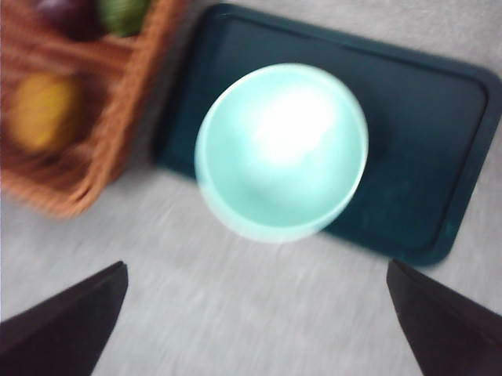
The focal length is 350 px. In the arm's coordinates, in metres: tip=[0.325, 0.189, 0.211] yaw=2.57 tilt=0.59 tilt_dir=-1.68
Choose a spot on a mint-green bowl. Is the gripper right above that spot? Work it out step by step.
Mint-green bowl: at (281, 148)
Going straight down, the gripper lands at: (317, 253)
Gap right in the image ~ -0.029 m
Gap up in the image ~ 0.089 m
Image right, in the arm's axes = (cos(yaw), sin(yaw)) = (cos(2.57), sin(2.57)) = (-0.841, 0.541)
Image up, in the arm's axes = (-sin(yaw), cos(yaw)) = (-0.541, -0.841)
Move = gap right * image right + gap up * image up = -0.029 * (-0.841, 0.541) + 0.089 * (-0.541, -0.841) = (-0.024, -0.091) m
Goal = tip + move = (0.325, 0.189) + (-0.024, -0.091) = (0.301, 0.098) m
Distance to move = sqrt((-0.024)**2 + (-0.091)**2) = 0.094 m
Lined up (within 0.02 m)? 0.094 >= 0.02, so no
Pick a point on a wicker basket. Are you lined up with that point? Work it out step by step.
Wicker basket: at (61, 184)
Going straight down, the gripper lands at: (317, 253)
Gap right in the image ~ -0.207 m
Gap up in the image ~ 0.056 m
Image right, in the arm's axes = (cos(yaw), sin(yaw)) = (cos(2.57), sin(2.57)) = (-0.841, 0.541)
Image up, in the arm's axes = (-sin(yaw), cos(yaw)) = (-0.541, -0.841)
Move = gap right * image right + gap up * image up = -0.207 * (-0.841, 0.541) + 0.056 * (-0.541, -0.841) = (0.144, -0.159) m
Goal = tip + move = (0.325, 0.189) + (0.144, -0.159) = (0.469, 0.030) m
Distance to move = sqrt(0.144**2 + (-0.159)**2) = 0.215 m
Lined up (within 0.02 m)? 0.215 >= 0.02, so no
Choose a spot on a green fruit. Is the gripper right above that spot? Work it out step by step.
Green fruit: at (121, 16)
Going straight down, the gripper lands at: (317, 253)
Gap right in the image ~ -0.152 m
Gap up in the image ~ 0.194 m
Image right, in the arm's axes = (cos(yaw), sin(yaw)) = (cos(2.57), sin(2.57)) = (-0.841, 0.541)
Image up, in the arm's axes = (-sin(yaw), cos(yaw)) = (-0.541, -0.841)
Move = gap right * image right + gap up * image up = -0.152 * (-0.841, 0.541) + 0.194 * (-0.541, -0.841) = (0.023, -0.245) m
Goal = tip + move = (0.325, 0.189) + (0.023, -0.245) = (0.348, -0.056) m
Distance to move = sqrt(0.023**2 + (-0.245)**2) = 0.246 m
Lined up (within 0.02 m)? 0.246 >= 0.02, so no
